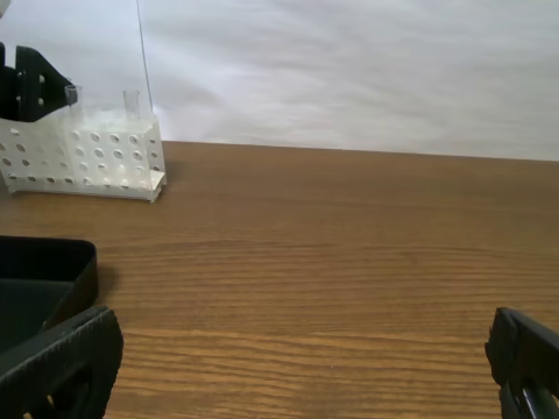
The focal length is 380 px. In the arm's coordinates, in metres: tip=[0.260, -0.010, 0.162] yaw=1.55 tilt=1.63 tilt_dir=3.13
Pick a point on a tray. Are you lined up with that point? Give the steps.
Tray: at (2, 292)
Going straight down, the gripper lands: below the picture
Gap right in the picture ≈ -0.258 m
Gap up in the picture ≈ 0.155 m
Picture right, in the arm's axes = (cos(yaw), sin(yaw)) = (cos(1.55), sin(1.55)) = (0.021, 1.000)
Picture up, in the arm's axes = (-sin(yaw), cos(yaw)) = (-1.000, 0.021)
Move = gap right × picture right + gap up × picture up = -0.258 × (0.021, 1.000) + 0.155 × (-1.000, 0.021) = (-0.160, -0.255) m
Target = tip + move = (0.260, -0.010) + (-0.160, -0.255) = (0.100, -0.265) m
Length of the move = √((-0.160)² + (-0.255)²) = 0.301 m
Lined up (within 0.02 m)? 0.301 ≥ 0.02, so no
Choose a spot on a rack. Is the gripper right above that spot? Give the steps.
Rack: at (78, 157)
Going straight down, the gripper lands: below the picture
Gap right in the picture ≈ -0.278 m
Gap up in the picture ≈ 0.322 m
Picture right, in the arm's axes = (cos(yaw), sin(yaw)) = (cos(1.55), sin(1.55)) = (0.021, 1.000)
Picture up, in the arm's axes = (-sin(yaw), cos(yaw)) = (-1.000, 0.021)
Move = gap right × picture right + gap up × picture up = -0.278 × (0.021, 1.000) + 0.322 × (-1.000, 0.021) = (-0.328, -0.271) m
Target = tip + move = (0.260, -0.010) + (-0.328, -0.271) = (-0.068, -0.281) m
Length of the move = √((-0.328)² + (-0.271)²) = 0.425 m
Lined up (within 0.02 m)? 0.425 ≥ 0.02, so no
